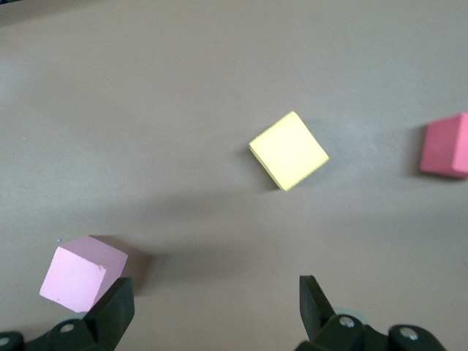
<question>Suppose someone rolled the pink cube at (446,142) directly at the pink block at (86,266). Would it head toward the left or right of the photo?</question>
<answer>left</answer>
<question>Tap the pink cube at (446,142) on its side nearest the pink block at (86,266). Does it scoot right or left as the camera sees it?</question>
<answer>right</answer>
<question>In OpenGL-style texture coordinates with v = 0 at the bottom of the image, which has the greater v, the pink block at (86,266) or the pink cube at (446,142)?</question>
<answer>the pink cube</answer>
